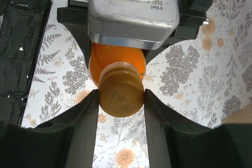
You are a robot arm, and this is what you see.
### Are the gripper fingertips closer than 2.1 centimetres to the orange-brown cap @ <120, 95>?
yes

